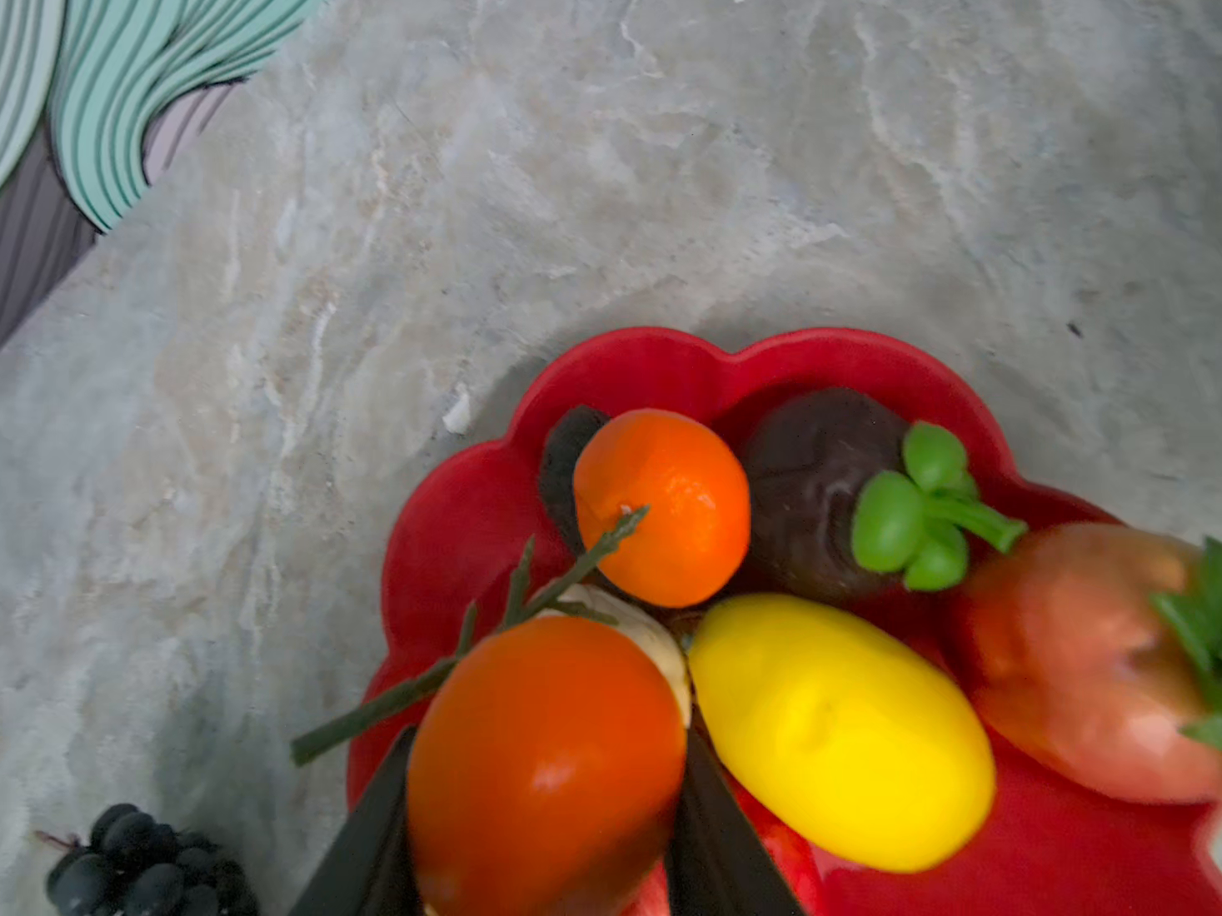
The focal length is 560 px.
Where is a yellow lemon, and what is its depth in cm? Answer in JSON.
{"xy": [845, 730], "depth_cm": 14.5}
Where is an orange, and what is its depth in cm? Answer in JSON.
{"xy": [657, 460], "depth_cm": 13.7}
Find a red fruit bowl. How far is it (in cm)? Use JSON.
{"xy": [1068, 851], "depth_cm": 15.6}
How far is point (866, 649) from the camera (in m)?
0.152
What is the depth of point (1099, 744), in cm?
12.5
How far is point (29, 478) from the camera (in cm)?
38.0
